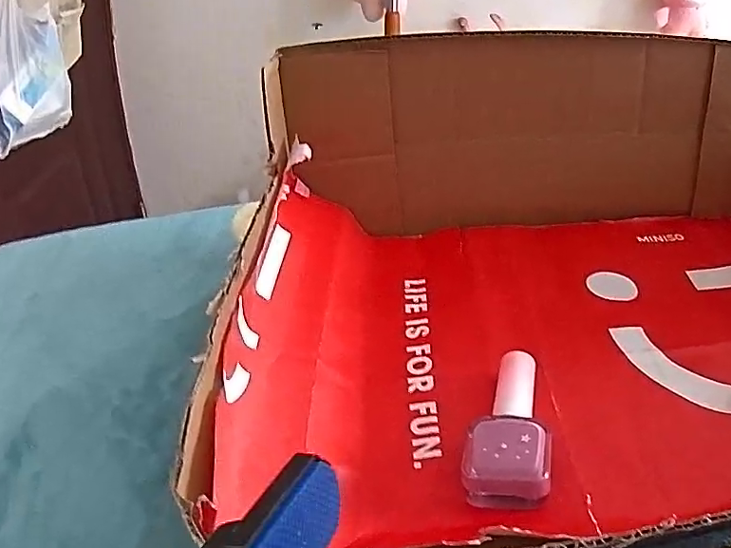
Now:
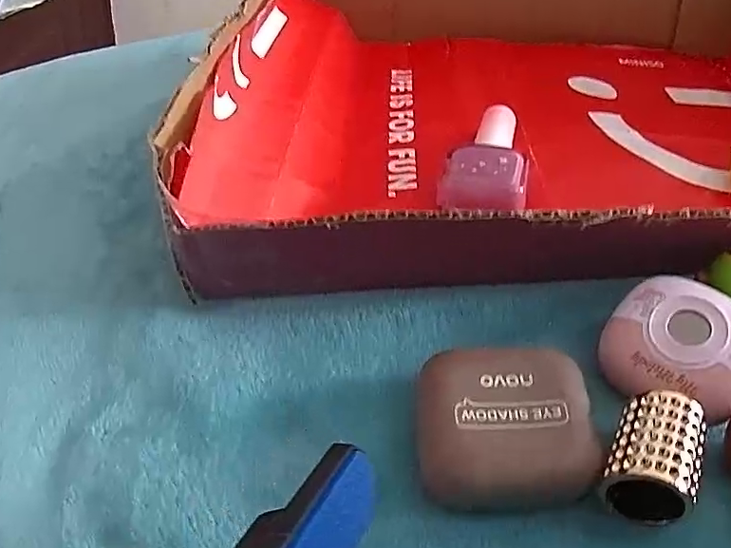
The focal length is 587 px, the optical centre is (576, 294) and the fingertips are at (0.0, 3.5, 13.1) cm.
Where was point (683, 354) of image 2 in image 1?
out of view
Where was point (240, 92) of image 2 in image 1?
[251, 356]
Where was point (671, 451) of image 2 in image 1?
out of view
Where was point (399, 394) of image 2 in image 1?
out of view
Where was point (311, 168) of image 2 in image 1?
[334, 438]
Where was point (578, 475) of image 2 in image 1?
out of view
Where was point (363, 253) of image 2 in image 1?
out of view
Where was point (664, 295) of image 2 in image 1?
out of view
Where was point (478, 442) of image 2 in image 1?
out of view
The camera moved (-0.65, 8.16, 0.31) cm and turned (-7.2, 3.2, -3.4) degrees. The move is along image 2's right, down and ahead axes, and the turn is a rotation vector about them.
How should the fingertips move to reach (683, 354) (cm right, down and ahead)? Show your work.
In image 1: out of view, so can't triangulate
Depth by eye ≈ 17.4 cm
Right of the camera = (x − centre x) × depth / focal length = (683 − 576) × 17.4 / 587 = 3.2 cm
Down from the camera = (y − centre y) × depth / focal length = (354 − 294) × 17.4 / 587 = 1.8 cm
Offset = (right, down, depth) − fingertips = (3.2, 1.8, 17.4) − (0.0, 3.5, 13.1) = (3.2, -1.7, 4.3) cm
Between the fingers? no
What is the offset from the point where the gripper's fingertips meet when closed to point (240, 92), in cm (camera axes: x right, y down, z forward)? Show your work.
In image 1: (251, 356)
Lens distortion: too large to triangulate
Depth by eye ≈ 22.5 cm
Right of the camera ≈ -15.3 cm
Down from the camera ≈ -9.2 cm
Offset = (right, down, depth) − fingertips = (-15.3, -9.2, 22.5) − (0.0, 3.5, 13.1) = (-15.3, -12.7, 9.4) cm
Between the fingers? no
